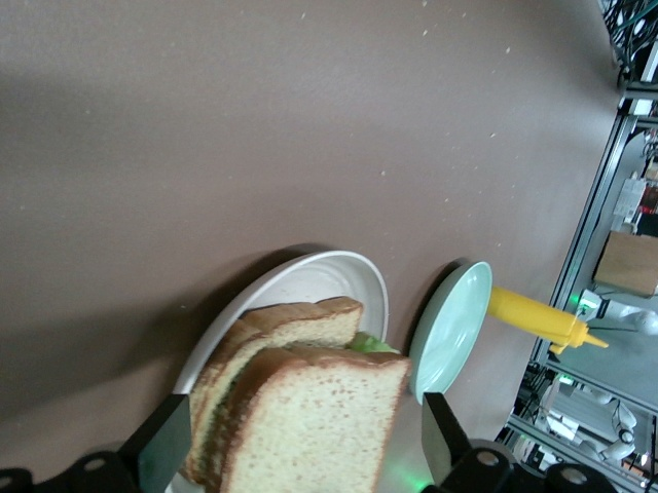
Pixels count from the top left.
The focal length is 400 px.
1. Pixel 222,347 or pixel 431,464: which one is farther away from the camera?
pixel 222,347
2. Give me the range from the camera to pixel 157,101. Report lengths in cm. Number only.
16.6
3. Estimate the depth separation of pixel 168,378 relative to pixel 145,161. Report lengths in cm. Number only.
4.6
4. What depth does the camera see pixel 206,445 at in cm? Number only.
20.5
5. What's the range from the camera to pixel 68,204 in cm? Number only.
15.3
